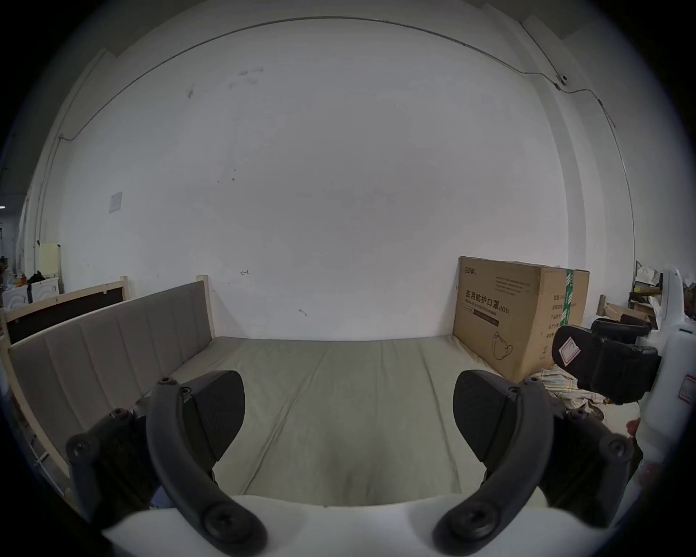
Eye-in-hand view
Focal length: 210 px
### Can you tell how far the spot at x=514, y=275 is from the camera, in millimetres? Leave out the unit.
774

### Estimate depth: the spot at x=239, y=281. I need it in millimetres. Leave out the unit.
1031

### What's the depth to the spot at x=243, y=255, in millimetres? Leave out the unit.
1010

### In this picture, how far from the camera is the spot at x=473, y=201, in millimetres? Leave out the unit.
1048

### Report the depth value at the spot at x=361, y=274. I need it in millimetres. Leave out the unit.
1081

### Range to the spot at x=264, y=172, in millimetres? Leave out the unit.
948

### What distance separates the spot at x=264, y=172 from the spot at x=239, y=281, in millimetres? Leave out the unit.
613

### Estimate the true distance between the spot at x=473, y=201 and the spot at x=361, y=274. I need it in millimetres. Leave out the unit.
830

